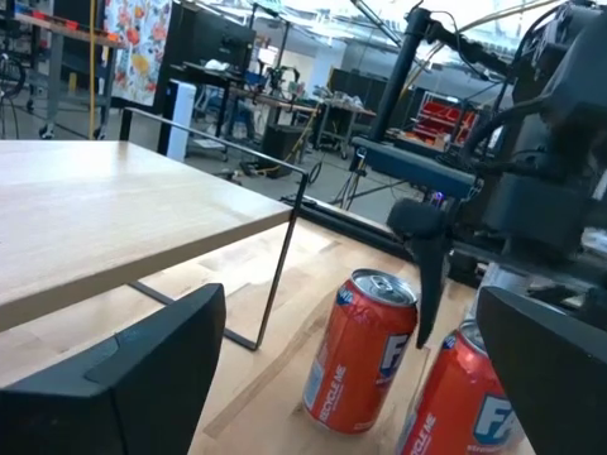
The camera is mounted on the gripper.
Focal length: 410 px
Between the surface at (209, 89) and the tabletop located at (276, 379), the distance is 365 cm.
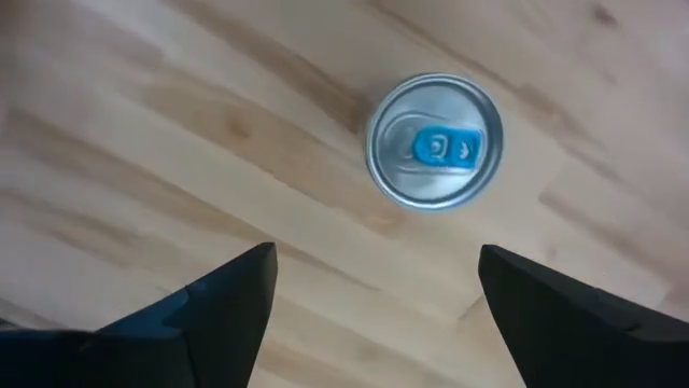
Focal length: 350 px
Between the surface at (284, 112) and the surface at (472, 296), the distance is 22 cm.
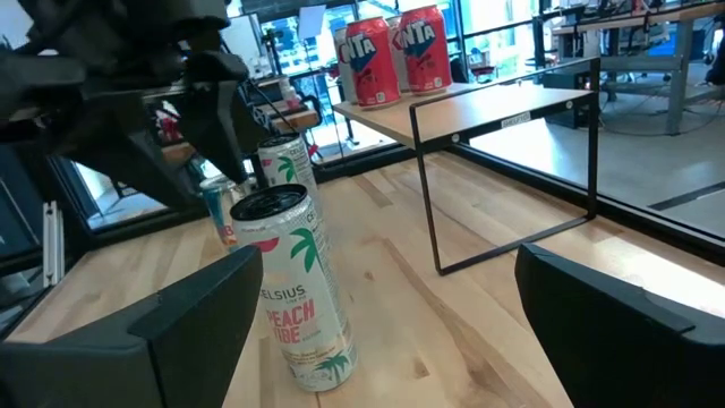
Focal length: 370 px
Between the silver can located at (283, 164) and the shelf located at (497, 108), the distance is 24 cm.
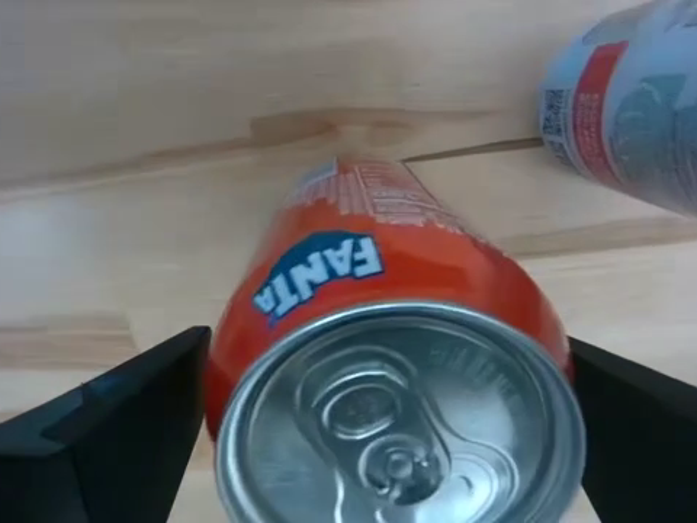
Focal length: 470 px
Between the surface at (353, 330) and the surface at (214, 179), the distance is 13 cm.
